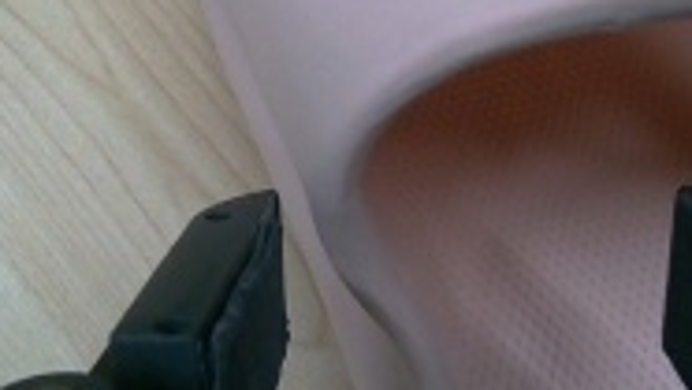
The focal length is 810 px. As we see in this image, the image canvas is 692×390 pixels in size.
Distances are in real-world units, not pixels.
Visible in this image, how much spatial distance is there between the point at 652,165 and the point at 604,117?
12 mm

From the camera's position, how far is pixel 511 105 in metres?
0.147

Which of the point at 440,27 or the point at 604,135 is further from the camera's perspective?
the point at 604,135

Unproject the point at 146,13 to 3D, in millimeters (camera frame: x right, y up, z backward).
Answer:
(-41, 38, -172)

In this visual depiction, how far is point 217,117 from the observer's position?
0.543ft

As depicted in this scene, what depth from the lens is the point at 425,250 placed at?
0.471 ft

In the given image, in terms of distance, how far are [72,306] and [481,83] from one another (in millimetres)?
89

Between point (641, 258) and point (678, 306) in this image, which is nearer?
point (678, 306)

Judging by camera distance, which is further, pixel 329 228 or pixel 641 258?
pixel 641 258

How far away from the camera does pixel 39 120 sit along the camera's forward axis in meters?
0.169

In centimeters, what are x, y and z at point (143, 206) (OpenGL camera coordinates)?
(-3.9, -0.2, -16.3)

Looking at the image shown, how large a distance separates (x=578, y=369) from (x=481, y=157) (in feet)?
0.135

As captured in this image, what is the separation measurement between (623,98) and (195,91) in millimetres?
84

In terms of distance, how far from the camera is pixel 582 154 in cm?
14.4

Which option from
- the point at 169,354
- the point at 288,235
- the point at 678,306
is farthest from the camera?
the point at 288,235

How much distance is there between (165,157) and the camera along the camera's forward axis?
0.541 ft

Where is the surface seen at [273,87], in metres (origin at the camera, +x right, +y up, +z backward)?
(-0.007, 0.011, -0.081)

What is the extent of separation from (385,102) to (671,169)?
0.081m

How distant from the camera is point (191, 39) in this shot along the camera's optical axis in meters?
0.170

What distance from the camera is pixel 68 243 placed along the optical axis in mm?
163

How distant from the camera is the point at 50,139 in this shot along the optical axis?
0.168 meters

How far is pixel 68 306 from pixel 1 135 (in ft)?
0.125

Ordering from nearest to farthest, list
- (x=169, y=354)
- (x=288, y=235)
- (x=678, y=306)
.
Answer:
(x=169, y=354) → (x=678, y=306) → (x=288, y=235)
